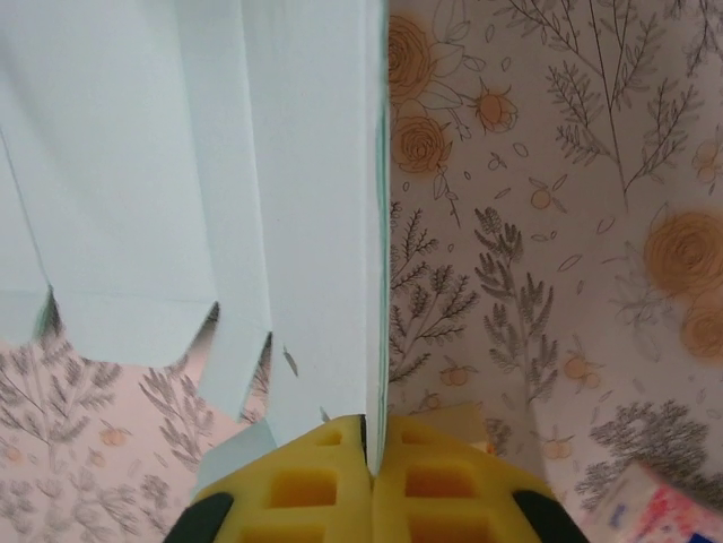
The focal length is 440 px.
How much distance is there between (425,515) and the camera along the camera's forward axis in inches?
2.27

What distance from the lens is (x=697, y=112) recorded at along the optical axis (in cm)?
20.1

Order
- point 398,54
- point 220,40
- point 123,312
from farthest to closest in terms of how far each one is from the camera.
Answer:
point 123,312 → point 398,54 → point 220,40

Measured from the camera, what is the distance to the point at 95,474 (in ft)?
0.863

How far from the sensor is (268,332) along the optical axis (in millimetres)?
209

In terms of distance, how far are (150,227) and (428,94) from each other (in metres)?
0.149

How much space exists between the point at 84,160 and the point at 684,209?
0.943 feet

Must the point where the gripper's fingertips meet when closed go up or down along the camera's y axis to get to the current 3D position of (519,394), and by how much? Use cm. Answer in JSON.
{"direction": "down", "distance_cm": 3.0}

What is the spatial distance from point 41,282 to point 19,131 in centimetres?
7.8

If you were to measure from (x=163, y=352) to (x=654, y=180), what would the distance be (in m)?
0.261

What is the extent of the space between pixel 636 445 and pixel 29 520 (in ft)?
1.188

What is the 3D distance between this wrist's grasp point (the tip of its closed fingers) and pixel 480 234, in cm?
14.8

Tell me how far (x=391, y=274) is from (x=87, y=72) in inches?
6.64

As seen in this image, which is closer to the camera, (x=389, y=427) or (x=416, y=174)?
(x=389, y=427)

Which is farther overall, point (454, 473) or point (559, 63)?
point (559, 63)

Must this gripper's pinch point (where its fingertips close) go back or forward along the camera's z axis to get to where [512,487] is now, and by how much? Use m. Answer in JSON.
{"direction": "back", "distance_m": 0.031}

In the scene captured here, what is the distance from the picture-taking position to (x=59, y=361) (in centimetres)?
25.1

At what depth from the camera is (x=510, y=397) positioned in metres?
0.234

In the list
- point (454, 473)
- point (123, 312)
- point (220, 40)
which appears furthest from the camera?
point (123, 312)

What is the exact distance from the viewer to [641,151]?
206mm

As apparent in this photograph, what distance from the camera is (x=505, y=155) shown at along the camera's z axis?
211 millimetres

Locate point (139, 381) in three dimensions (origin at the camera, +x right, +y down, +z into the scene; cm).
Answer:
(-12.8, 6.3, 24.9)

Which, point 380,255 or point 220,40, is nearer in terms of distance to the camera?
point 380,255

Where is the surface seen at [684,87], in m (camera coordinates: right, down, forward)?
(0.146, -0.084, 0.199)

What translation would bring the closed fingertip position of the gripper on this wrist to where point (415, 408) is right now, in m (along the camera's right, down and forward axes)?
(0.026, 0.039, 0.146)

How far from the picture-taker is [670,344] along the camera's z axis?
0.222 meters

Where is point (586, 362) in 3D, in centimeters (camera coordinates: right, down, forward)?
(11.5, 4.7, 22.7)
